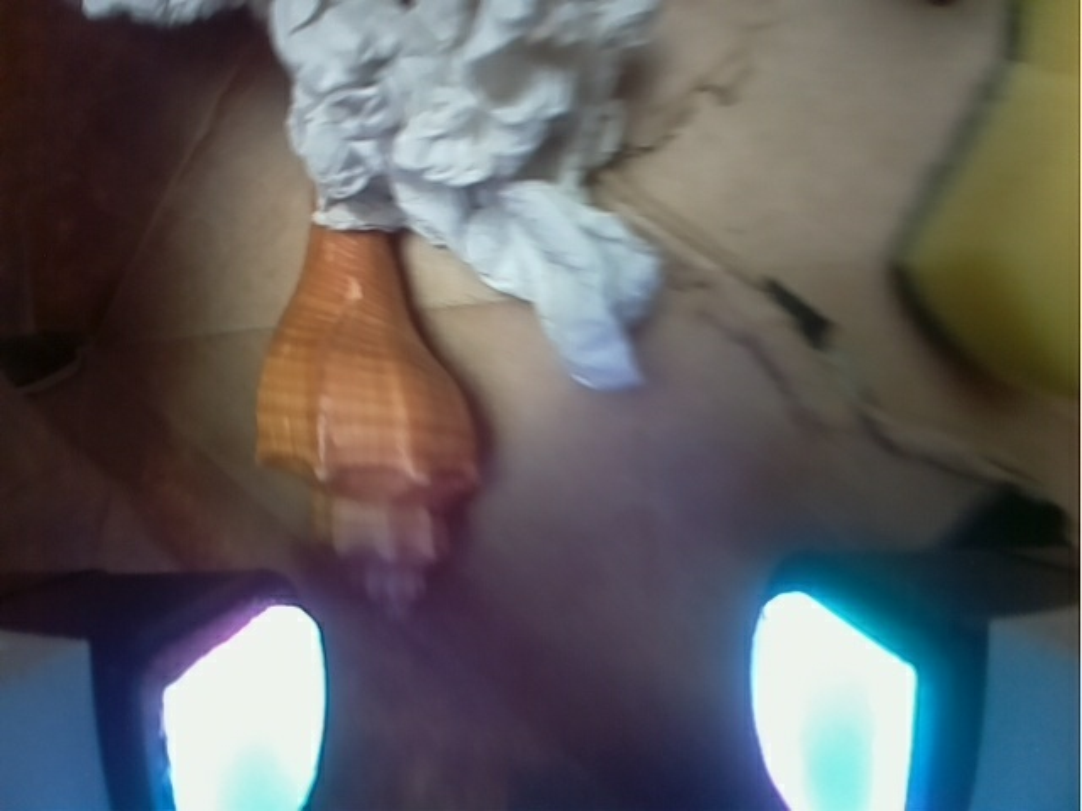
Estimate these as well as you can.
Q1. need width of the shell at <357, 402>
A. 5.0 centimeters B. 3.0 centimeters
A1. B

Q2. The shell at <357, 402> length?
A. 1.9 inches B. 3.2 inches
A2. A

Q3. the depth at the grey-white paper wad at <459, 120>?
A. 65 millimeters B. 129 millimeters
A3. A

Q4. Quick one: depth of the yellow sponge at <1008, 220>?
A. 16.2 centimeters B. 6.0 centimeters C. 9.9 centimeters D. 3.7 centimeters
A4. B

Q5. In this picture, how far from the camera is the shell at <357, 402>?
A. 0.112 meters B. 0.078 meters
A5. B

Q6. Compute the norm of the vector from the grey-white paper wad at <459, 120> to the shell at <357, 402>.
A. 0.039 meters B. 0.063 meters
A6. A

